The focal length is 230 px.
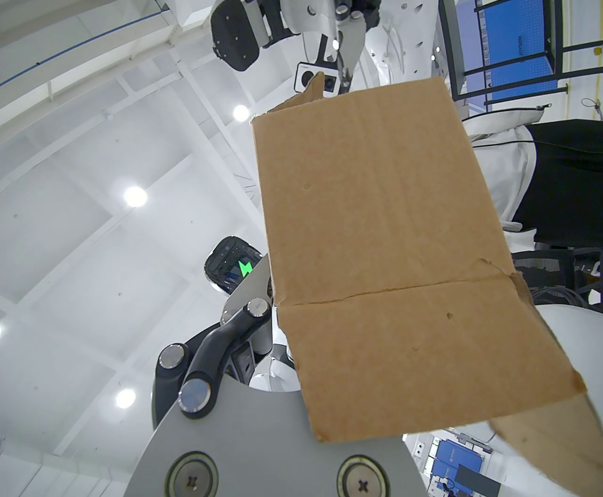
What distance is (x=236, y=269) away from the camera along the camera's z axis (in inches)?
24.27

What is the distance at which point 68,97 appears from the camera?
11.101 feet

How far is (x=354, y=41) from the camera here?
0.556 ft

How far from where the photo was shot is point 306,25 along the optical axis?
189 mm

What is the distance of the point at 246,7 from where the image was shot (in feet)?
0.601
